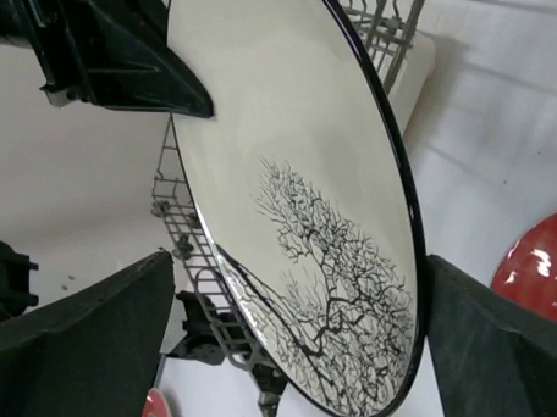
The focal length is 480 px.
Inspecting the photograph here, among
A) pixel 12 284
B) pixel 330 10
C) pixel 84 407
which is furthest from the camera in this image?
pixel 12 284

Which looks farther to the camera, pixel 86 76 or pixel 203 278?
pixel 203 278

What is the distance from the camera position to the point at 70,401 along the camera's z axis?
91mm

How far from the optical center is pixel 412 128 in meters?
0.50

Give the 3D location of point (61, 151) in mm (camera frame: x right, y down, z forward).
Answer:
(-340, -90, 776)

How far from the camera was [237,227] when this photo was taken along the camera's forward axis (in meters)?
0.28

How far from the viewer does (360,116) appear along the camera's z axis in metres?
0.14

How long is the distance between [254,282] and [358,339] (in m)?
0.10

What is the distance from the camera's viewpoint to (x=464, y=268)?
426 millimetres

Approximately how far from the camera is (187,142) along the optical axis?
289 mm

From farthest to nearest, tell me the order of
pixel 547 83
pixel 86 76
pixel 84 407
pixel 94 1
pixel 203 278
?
pixel 203 278 → pixel 547 83 → pixel 86 76 → pixel 94 1 → pixel 84 407

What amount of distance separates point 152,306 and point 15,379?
0.195ft

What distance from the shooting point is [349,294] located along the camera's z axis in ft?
0.60

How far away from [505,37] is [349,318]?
13.38 inches

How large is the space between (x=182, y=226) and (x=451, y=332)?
712 millimetres

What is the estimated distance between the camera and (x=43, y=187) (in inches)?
31.11

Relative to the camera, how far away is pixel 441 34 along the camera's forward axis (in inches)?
18.49

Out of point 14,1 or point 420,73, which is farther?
point 420,73

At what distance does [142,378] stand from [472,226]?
0.36m

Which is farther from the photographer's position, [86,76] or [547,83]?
[547,83]

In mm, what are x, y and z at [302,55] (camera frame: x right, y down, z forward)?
(8, -50, 156)

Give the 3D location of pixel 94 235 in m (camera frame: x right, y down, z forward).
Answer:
(-0.323, 0.048, 0.871)

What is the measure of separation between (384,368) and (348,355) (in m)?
0.03
